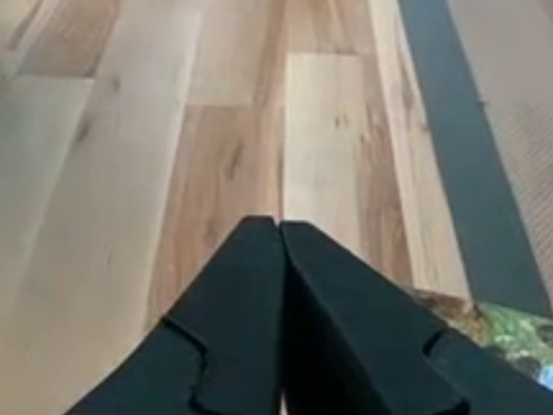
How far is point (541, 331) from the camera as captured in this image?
0.847 feet

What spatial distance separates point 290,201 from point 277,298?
24.5 cm

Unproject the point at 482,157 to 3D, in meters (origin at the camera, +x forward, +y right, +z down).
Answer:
(0.353, 0.085, -0.021)

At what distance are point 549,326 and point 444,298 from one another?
32mm

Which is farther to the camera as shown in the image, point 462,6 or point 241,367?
point 462,6

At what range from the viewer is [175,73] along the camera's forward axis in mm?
394

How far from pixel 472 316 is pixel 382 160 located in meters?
0.103

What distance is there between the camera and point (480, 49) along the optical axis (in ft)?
1.386

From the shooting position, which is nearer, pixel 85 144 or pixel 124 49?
pixel 85 144

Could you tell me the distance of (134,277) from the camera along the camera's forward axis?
0.957ft

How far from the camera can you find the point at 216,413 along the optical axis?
60mm

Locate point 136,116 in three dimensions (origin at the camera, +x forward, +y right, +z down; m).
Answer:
(0.364, -0.063, -0.041)

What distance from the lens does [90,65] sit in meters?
0.395

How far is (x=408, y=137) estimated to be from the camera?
36.1 centimetres

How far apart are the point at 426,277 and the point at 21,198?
0.156 metres

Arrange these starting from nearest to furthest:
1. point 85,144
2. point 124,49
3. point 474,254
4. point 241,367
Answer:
point 241,367, point 474,254, point 85,144, point 124,49

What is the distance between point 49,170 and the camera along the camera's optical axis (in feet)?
1.095

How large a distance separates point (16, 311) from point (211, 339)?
0.225 meters

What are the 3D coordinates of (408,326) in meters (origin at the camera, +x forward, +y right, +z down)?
(0.075, 0.011, 0.010)

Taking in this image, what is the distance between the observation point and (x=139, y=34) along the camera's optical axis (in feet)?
1.383

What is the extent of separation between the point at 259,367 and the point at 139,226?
0.816ft

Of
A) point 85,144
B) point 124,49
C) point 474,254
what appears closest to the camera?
point 474,254

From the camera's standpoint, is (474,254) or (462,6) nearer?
(474,254)
